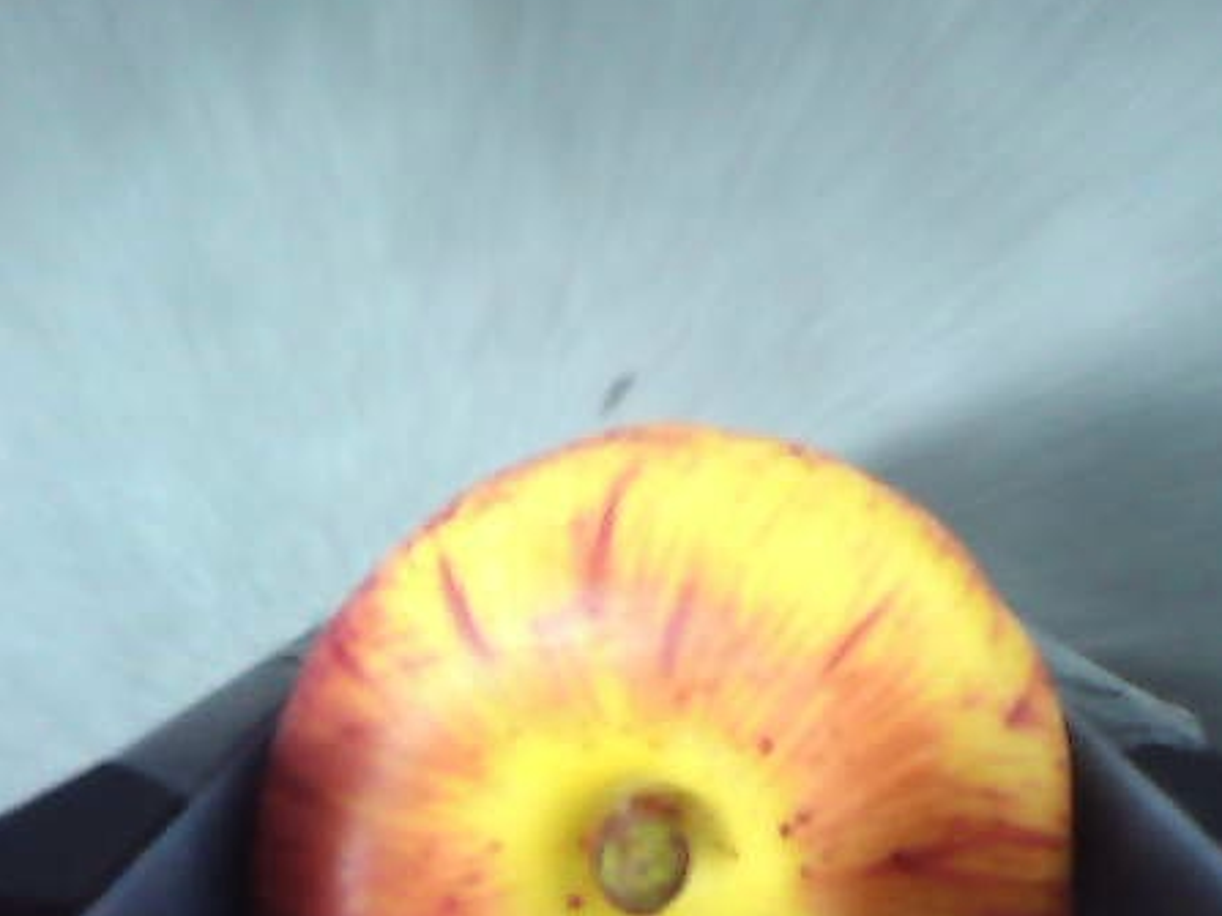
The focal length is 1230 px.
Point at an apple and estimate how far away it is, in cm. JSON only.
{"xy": [660, 756], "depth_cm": 8.5}
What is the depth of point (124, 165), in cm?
22.4
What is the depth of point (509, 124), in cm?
22.2
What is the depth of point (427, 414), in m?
0.219
